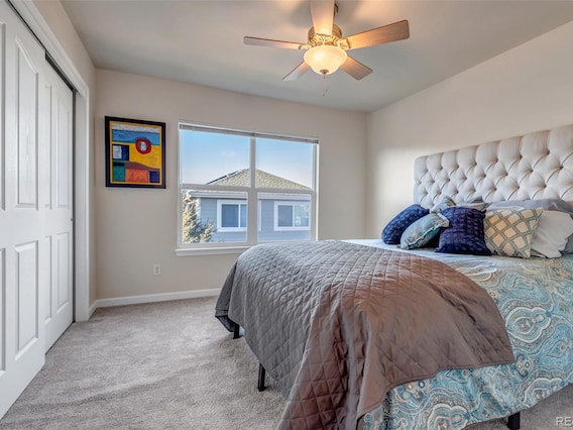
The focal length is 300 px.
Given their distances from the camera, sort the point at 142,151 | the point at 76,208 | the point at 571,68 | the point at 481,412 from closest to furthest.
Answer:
1. the point at 481,412
2. the point at 571,68
3. the point at 76,208
4. the point at 142,151

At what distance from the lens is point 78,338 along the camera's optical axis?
2.35 m

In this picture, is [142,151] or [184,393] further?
[142,151]

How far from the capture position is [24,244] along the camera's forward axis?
170 centimetres

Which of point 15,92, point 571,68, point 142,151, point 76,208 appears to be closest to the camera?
point 15,92

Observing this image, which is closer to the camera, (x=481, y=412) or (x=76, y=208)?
(x=481, y=412)

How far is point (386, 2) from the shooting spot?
187 cm

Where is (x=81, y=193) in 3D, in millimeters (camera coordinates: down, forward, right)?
(-188, 2659, -1780)

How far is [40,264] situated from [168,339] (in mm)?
994

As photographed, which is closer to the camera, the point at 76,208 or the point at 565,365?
the point at 565,365

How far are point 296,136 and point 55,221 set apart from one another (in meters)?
2.61

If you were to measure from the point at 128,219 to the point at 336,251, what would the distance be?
236 cm

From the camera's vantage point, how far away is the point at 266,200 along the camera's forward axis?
3.75m

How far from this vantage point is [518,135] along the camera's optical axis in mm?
2337

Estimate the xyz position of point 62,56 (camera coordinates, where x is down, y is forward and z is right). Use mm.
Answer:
(-1078, 2079, -1518)

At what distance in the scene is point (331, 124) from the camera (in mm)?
3978

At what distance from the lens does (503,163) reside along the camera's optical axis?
2388 mm

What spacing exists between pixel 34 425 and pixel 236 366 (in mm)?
977

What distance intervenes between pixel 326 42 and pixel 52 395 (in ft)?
8.42

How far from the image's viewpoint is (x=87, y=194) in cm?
269

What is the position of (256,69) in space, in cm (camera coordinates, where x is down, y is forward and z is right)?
(-140, 286, -28)

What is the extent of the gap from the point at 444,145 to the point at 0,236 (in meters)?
3.44

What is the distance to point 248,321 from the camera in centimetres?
179
